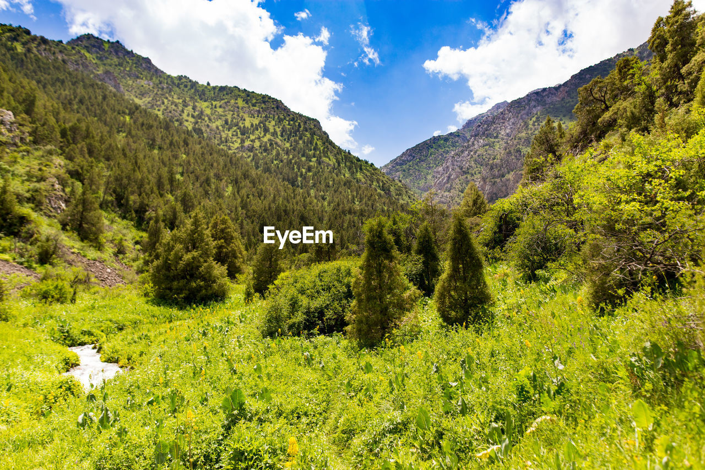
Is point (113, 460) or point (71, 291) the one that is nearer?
point (113, 460)

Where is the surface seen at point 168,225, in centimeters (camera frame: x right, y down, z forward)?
(-3458, -186, 4616)

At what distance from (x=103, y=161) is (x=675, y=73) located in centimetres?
8496

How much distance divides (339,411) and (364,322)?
440 cm

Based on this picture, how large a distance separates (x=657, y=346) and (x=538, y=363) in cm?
175

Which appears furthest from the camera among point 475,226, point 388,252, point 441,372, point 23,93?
point 23,93

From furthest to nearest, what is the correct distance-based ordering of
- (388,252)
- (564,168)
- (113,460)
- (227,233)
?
(227,233) → (564,168) → (388,252) → (113,460)

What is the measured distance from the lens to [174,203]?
4969cm

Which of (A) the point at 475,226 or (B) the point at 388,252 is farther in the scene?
(A) the point at 475,226

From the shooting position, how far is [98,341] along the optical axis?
1169 centimetres

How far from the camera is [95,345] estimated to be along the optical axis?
37.2ft

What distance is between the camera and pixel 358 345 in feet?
29.9

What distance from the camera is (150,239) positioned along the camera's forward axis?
3653 cm

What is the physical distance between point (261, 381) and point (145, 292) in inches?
756

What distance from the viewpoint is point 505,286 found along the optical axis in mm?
11359

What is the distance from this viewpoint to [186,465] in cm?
359

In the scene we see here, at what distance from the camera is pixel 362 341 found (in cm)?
933

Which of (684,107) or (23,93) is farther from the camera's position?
(23,93)

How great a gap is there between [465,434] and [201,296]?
21141 millimetres

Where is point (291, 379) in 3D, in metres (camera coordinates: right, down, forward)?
(-1.59, 3.76, 6.41)

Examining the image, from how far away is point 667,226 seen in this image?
16.0 feet

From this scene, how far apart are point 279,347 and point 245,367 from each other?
7.24 feet

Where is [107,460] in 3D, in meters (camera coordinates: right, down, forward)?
(-3.48, 3.20, 3.49)
